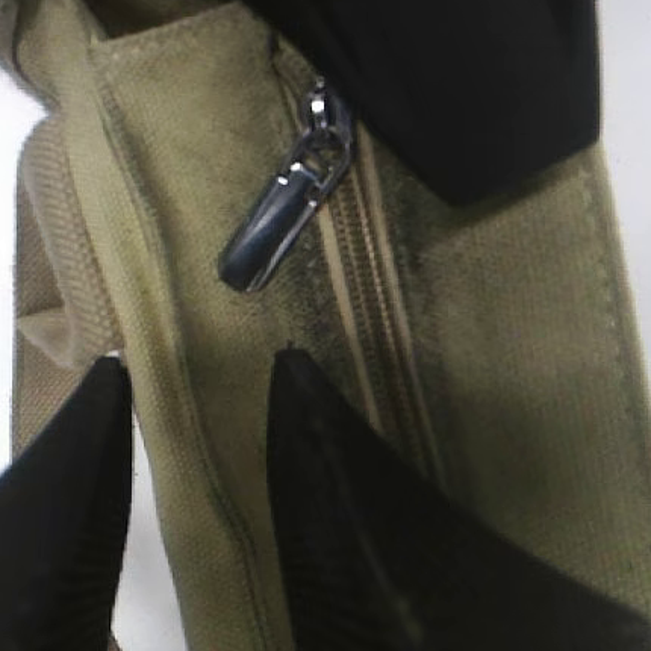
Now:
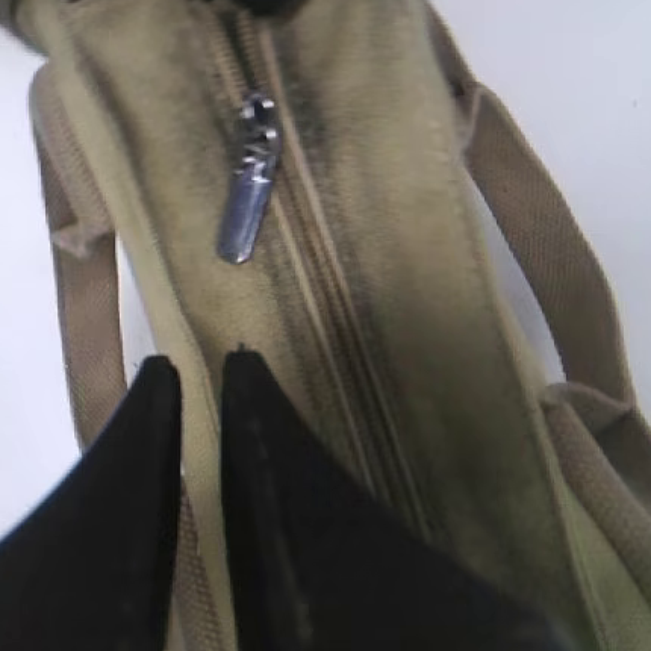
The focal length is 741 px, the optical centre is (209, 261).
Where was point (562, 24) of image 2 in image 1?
[621, 132]
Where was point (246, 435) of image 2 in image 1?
on the gripper
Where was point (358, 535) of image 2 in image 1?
on the gripper
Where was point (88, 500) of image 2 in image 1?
on the gripper
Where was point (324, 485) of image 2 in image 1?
on the gripper
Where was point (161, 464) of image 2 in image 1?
on the gripper
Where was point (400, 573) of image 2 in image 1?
on the gripper
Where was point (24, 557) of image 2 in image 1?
on the gripper
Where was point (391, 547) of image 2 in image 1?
on the gripper
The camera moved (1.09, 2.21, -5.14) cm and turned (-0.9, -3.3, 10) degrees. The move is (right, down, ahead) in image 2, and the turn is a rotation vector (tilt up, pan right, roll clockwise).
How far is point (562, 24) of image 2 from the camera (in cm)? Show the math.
Match in image 1: (621, 132)
Lens distortion: small
Without the rotation = (621, 132) rotated by (0.9, 3.3, -10) degrees = (649, 39)
Disparity in x = 649 - 562 = 87 px
Pixels from centre = 649 - 209 = 440 px
Depth = (focal length * move right - pixels from centre * move ahead) / disparity = (741 * 1.09 - 440 * (-5.14)) / 87 = (807.69 - (-2261.6)) / 87 = 3069.29 / 87 = 35.3 cm
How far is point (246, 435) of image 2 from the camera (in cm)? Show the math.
Match in image 1: it moves with the camera, so can't triangulate
Depth by eye ~ 9.3 cm
